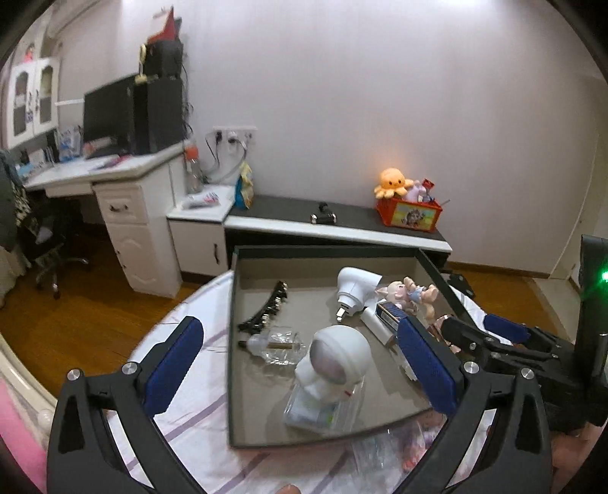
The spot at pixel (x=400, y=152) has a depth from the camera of 115.8 cm.
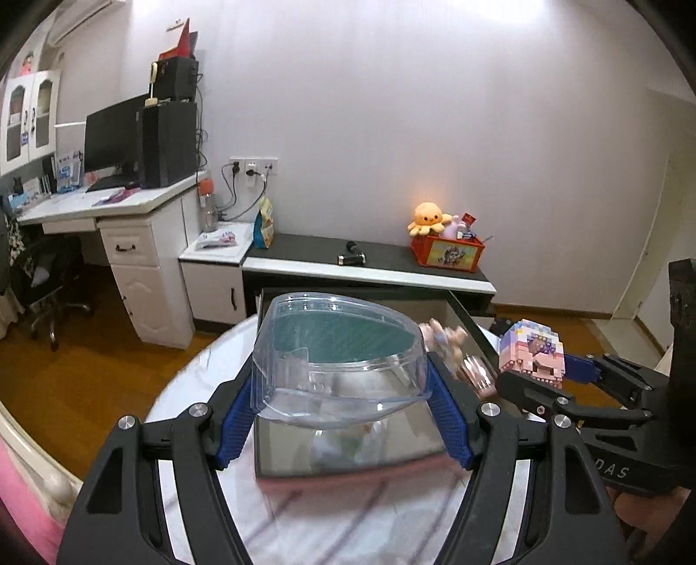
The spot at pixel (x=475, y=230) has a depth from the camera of 138.5 cm.
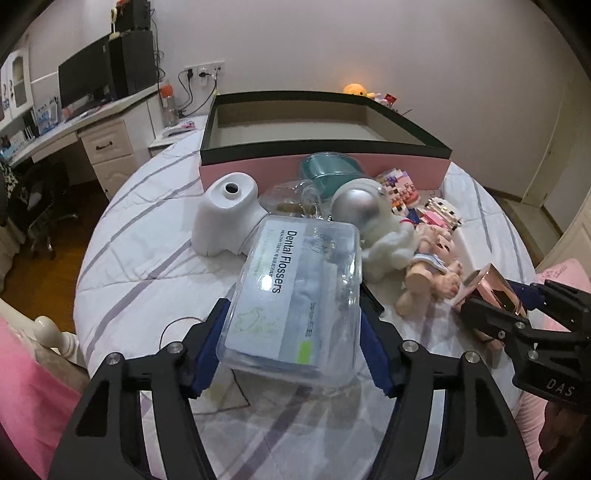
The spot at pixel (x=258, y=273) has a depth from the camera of 10.7 cm.
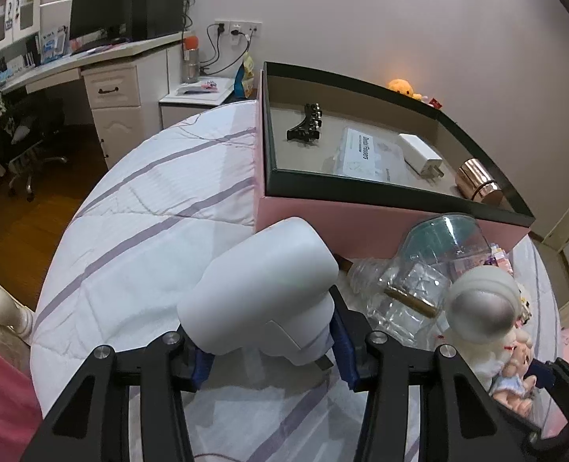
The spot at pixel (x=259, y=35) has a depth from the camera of 94.2 cm.
